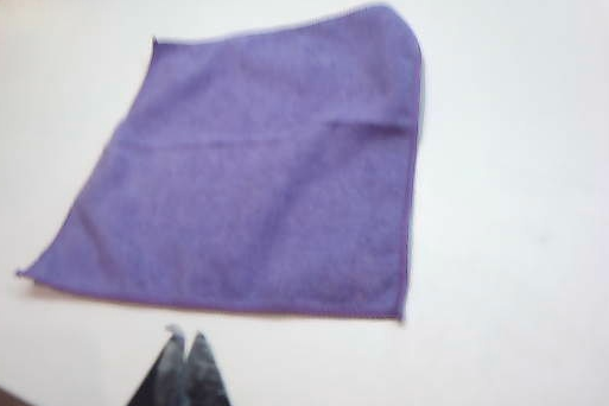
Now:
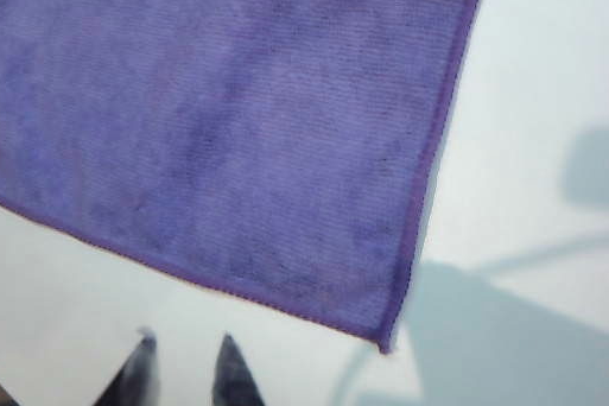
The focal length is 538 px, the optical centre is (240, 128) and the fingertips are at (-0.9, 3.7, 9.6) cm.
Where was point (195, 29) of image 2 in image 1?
[259, 177]
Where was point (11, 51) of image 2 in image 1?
[124, 202]
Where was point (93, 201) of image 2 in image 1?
[189, 277]
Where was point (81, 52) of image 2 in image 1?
[178, 198]
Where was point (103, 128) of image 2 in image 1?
[195, 236]
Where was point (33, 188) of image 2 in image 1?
[138, 279]
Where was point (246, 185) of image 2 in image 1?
[300, 250]
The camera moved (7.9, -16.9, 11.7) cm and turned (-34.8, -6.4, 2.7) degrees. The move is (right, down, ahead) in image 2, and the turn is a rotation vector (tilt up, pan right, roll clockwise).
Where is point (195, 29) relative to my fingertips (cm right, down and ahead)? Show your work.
Match in image 1: (259, 177)
Lens distortion: small
Corrected for the turn = (259, 177) rotated by (34.8, 6.4, -2.7) degrees = (323, -182)
Shift in y = -182 − 29 = -211 px
Pixels from centre = -182 − 128 = -310 px
Depth = (focal length × move down − pixels from centre × move ahead) / shift = (538 × (-16.9) − (-310) × 11.7) / (-211) = (-9092.2 − (-3627)) / (-211) = -5465.2 / (-211) = 25.9 cm
Right of the camera = (x − centre x) × depth / focal length = (195 − 240) × 25.9 / 538 = -2.2 cm
Down from the camera = (y − centre y) × depth / focal length = (29 − 128) × 25.9 / 538 = -4.8 cm
From the fingertips = (right, down, depth) − fingertips = (-2.2, -4.8, 25.9) − (-0.9, 3.7, 9.6) = (-1.3, -8.5, 16.3) cm
Between the fingers? no
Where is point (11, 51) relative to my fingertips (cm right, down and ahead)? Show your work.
Match in image 1: (124, 202)
Lens distortion: small
Corrected for the turn = (124, 202) rotated by (34.8, 6.4, -2.7) degrees = (174, -139)
Shift in y = -139 − 51 = -190 px
Pixels from centre = -139 − 128 = -267 px
Depth = (focal length × move down − pixels from centre × move ahead) / shift = (538 × (-16.9) − (-267) × 11.7) / (-190) = (-9092.2 − (-3123.9)) / (-190) = -5968.3 / (-190) = 31.4 cm
Right of the camera = (x − centre x) × depth / focal length = (11 − 240) × 31.4 / 538 = -13.4 cm
Down from the camera = (y − centre y) × depth / focal length = (51 − 128) × 31.4 / 538 = -4.5 cm
From the fingertips = (right, down, depth) − fingertips = (-13.4, -4.5, 31.4) − (-0.9, 3.7, 9.6) = (-12.5, -8.2, 21.8) cm
Between the fingers? no
